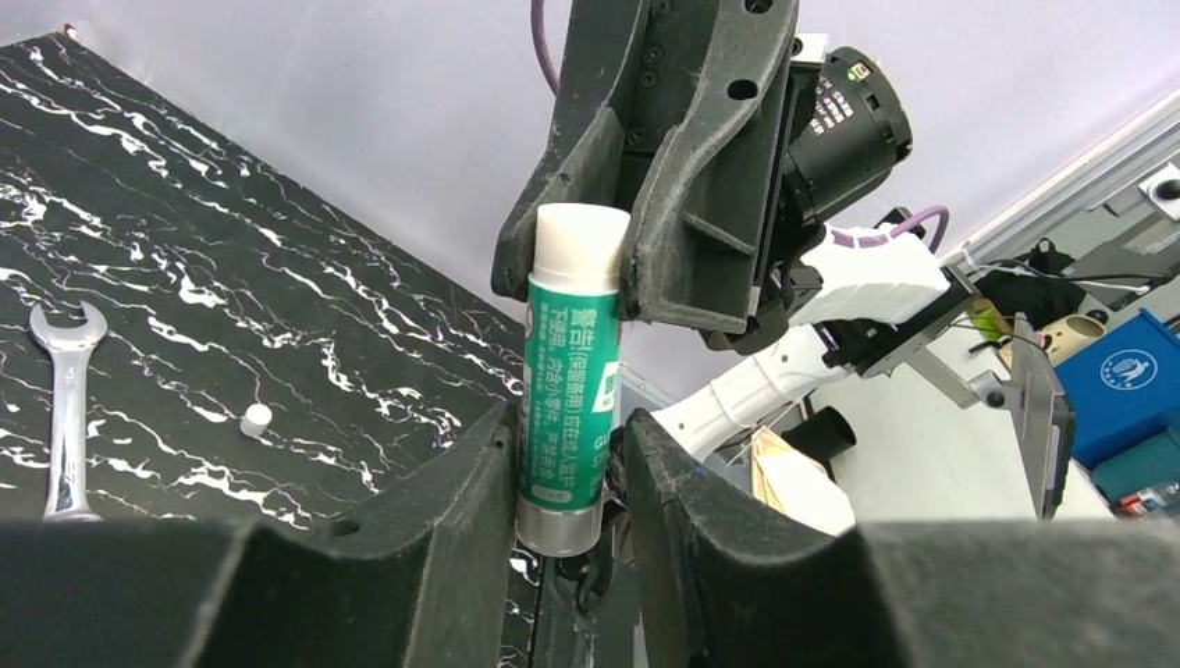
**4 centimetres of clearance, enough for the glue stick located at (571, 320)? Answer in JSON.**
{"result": true}

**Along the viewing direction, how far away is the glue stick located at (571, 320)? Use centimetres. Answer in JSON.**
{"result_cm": 11}

